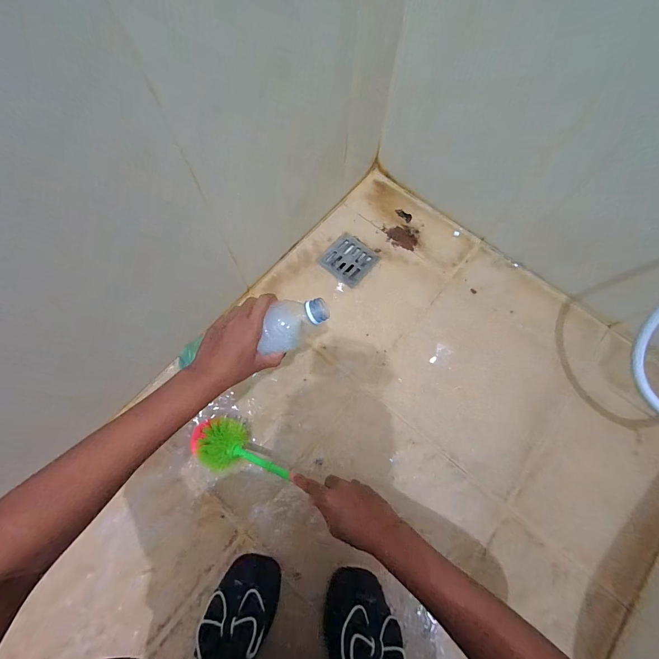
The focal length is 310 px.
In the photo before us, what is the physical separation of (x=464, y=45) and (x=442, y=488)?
71.6cm

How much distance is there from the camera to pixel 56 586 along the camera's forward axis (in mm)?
454

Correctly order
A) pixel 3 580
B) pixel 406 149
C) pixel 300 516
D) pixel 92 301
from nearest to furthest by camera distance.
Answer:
1. pixel 3 580
2. pixel 92 301
3. pixel 300 516
4. pixel 406 149

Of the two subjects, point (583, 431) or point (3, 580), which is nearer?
point (3, 580)

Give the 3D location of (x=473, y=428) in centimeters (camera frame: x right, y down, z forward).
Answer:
(25.1, 17.3, 54.5)

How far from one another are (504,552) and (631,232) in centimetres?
52.8

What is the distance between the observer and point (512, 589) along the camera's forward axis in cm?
46.4

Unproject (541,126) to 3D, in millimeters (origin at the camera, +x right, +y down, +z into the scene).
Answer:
(335, -322, 494)

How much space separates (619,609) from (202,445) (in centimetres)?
66.8

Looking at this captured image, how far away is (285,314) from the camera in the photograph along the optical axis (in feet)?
1.285

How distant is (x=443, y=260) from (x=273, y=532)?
597mm

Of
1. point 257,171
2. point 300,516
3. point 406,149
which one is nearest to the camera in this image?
point 257,171

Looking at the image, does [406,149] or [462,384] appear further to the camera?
[406,149]

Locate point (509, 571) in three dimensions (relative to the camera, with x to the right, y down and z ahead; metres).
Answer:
(0.272, 0.366, 0.473)

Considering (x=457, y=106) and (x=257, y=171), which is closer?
(x=257, y=171)

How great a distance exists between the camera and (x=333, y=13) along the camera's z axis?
0.373m

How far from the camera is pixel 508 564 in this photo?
0.477 metres

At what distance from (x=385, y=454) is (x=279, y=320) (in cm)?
31.4

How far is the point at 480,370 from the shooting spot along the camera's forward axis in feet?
1.911

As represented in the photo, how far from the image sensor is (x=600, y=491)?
51.5 centimetres

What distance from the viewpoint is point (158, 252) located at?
385 mm

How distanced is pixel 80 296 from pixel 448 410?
555mm

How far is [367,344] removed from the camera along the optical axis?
599 mm
